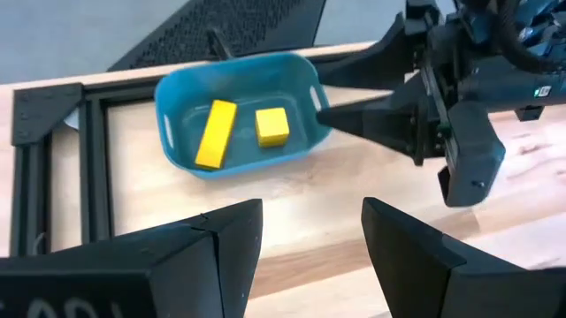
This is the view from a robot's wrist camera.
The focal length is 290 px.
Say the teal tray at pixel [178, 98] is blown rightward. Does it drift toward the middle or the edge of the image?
the middle
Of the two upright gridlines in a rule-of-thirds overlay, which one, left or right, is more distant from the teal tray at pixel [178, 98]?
right
